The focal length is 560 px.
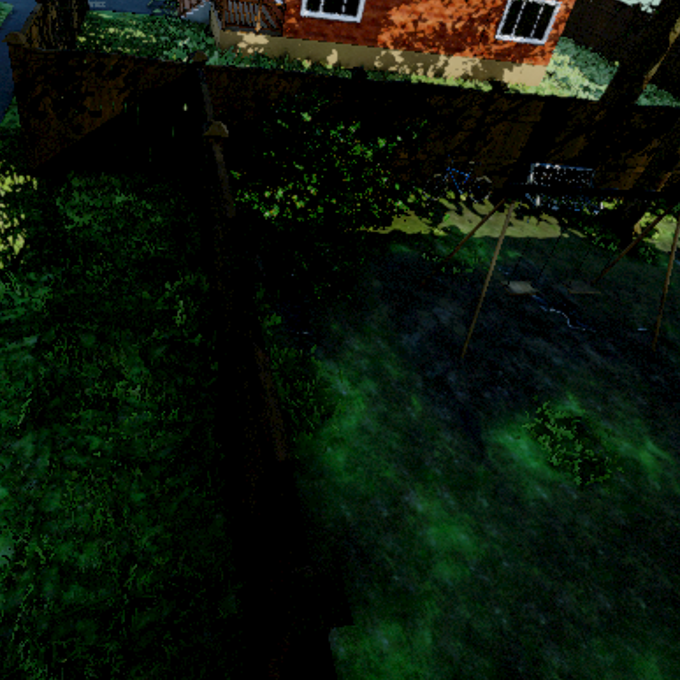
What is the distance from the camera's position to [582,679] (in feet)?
18.9

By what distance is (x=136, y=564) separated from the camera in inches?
213

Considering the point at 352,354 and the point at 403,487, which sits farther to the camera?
the point at 352,354

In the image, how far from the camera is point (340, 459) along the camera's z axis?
686cm

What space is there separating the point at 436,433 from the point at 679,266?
822 cm

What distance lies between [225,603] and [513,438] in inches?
169

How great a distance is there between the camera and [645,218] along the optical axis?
1398cm

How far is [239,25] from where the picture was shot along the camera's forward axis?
16756mm

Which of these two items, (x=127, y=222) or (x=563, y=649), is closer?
(x=563, y=649)

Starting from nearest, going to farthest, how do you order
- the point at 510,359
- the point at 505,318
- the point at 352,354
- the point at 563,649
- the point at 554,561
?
1. the point at 563,649
2. the point at 554,561
3. the point at 352,354
4. the point at 510,359
5. the point at 505,318

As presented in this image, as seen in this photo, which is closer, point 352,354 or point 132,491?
point 132,491

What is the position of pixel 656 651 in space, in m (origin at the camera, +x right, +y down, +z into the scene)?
(3.12, 3.07, 6.18)

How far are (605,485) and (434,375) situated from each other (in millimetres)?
2497

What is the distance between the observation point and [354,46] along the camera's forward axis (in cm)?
1813

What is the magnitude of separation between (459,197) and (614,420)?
6182mm

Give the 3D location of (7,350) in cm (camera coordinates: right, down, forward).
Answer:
(-437, 13, 709)

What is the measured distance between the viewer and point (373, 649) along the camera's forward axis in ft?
17.8

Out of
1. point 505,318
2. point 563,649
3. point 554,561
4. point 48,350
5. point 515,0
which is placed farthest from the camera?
point 515,0

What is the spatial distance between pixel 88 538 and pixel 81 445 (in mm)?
1140

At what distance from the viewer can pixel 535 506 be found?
709 cm

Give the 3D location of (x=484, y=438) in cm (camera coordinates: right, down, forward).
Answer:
(185, 125, 768)

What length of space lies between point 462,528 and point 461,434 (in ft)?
4.45

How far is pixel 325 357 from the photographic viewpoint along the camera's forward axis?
8046mm
